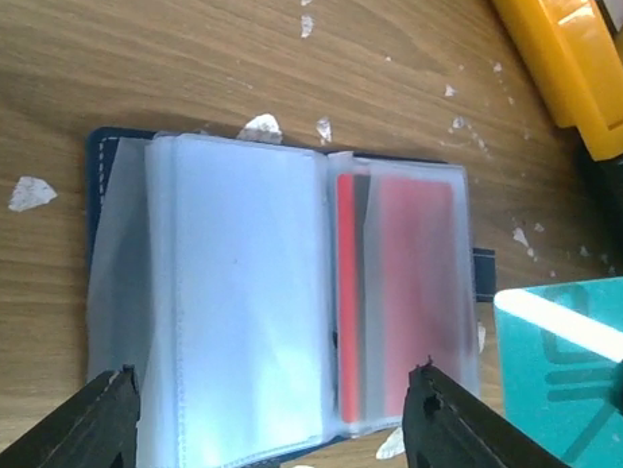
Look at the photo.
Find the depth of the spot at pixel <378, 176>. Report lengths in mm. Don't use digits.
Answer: One hundred ninety-four millimetres.
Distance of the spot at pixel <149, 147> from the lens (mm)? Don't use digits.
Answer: One hundred thirty-nine millimetres.
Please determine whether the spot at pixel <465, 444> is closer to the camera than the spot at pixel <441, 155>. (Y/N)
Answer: Y.
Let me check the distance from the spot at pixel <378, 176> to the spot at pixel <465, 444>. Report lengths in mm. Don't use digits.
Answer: One hundred thirty millimetres.
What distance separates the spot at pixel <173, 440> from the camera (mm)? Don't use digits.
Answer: One hundred thirty-seven millimetres.
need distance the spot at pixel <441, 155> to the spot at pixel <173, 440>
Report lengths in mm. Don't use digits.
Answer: One hundred sixty-five millimetres.
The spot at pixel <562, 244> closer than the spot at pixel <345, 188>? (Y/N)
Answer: N.
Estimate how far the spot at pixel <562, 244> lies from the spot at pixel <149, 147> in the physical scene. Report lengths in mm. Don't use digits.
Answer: Two hundred forty-six millimetres.
